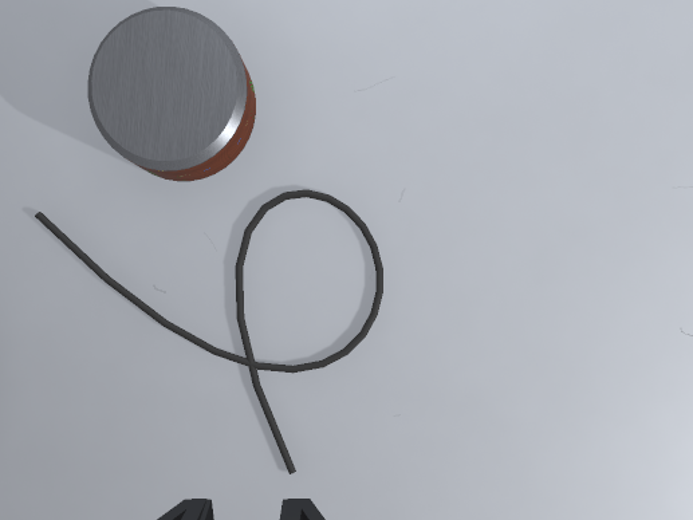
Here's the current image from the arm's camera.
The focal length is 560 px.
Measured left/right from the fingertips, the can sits 72 millimetres to the left.
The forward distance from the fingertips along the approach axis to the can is 234 millimetres.
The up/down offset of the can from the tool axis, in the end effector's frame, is 72 millimetres up.
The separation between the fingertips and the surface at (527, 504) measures 270 millimetres.
